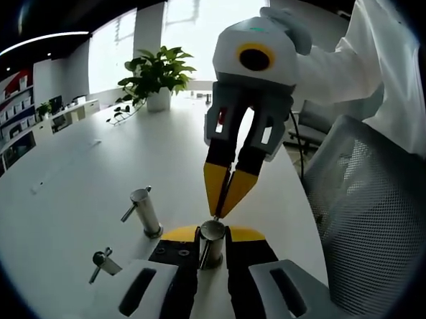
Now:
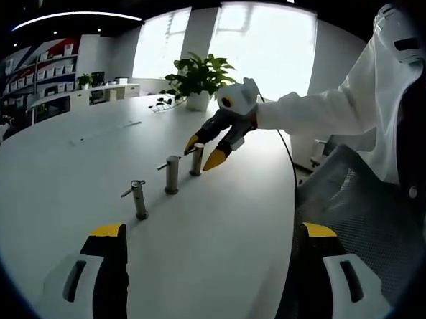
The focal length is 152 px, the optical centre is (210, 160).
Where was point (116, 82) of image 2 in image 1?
[75, 102]
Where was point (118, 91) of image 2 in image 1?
[79, 111]
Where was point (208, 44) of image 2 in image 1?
[159, 41]
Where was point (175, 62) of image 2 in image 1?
[126, 63]
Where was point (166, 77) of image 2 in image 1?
[119, 83]
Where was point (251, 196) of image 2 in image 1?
[256, 206]
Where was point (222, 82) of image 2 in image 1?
[180, 73]
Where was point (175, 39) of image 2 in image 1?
[125, 43]
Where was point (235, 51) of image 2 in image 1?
[188, 41]
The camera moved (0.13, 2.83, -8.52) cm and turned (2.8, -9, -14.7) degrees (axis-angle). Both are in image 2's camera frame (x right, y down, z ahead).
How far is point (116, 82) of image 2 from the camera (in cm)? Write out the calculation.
Match in image 1: (75, 102)
Lens distortion: too large to triangulate
Depth ≈ 272.0 cm
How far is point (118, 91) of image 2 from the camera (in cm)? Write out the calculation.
Match in image 1: (79, 111)
Lens distortion: too large to triangulate
Depth ≈ 258.6 cm
